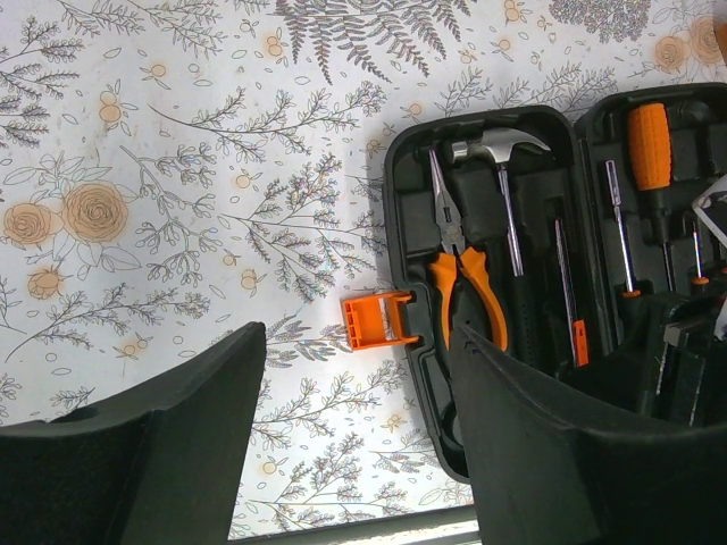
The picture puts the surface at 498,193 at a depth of 12.0 inches.
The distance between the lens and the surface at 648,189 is 13.0 inches.
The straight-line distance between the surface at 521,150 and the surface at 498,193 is 1.5 inches.
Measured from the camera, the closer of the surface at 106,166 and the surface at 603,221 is the surface at 106,166.
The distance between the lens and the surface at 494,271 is 12.5 inches.
